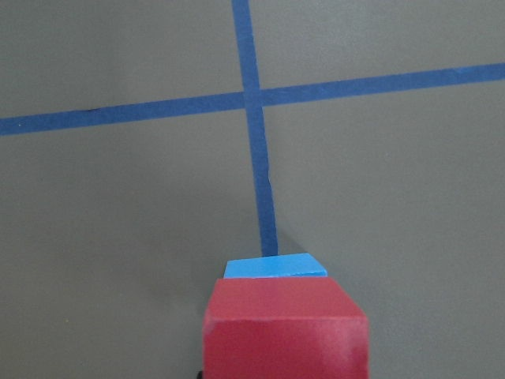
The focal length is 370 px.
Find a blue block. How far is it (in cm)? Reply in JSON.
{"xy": [292, 264], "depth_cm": 19.2}
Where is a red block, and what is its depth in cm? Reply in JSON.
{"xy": [272, 328], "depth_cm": 10.9}
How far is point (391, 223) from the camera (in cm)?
21.7
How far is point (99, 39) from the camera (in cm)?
21.3
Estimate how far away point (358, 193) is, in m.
0.217
